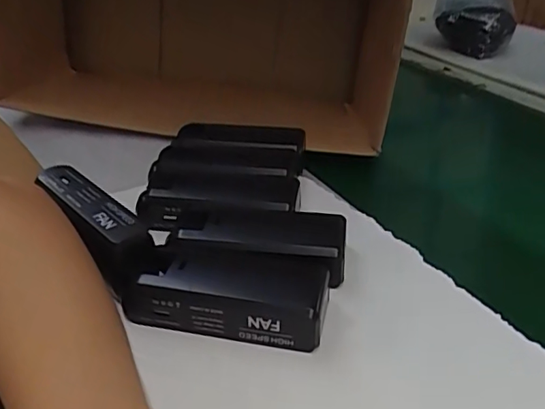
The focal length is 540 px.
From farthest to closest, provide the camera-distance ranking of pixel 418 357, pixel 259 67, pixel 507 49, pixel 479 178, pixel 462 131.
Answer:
pixel 479 178, pixel 462 131, pixel 507 49, pixel 259 67, pixel 418 357

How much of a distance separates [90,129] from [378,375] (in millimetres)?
364

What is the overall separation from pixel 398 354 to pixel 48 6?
0.52 metres

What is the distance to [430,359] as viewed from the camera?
261 mm

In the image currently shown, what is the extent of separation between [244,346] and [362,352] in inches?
2.41

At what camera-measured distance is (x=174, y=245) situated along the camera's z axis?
12.37 inches

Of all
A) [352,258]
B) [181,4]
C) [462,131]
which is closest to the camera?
[352,258]

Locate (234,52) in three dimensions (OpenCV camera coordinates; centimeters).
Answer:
(-4.1, -16.3, 57.8)

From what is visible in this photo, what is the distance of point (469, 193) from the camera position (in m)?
1.06

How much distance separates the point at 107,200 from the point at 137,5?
0.47 meters

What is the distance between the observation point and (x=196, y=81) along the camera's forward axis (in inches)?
28.35

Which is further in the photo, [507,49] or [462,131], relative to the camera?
[462,131]

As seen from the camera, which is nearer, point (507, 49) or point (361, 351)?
point (361, 351)

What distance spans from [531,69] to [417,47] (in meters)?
0.16

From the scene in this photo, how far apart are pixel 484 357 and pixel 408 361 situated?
35mm

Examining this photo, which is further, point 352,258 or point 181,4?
point 181,4

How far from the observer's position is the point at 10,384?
196 mm

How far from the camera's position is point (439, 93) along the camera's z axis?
80.4cm

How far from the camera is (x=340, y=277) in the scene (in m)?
0.31

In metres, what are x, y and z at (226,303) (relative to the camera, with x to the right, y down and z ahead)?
(-0.023, 0.050, 0.273)

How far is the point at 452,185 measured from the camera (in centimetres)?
108.3

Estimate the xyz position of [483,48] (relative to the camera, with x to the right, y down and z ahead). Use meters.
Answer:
(0.272, -0.202, 0.694)

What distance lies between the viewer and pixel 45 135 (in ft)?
1.72
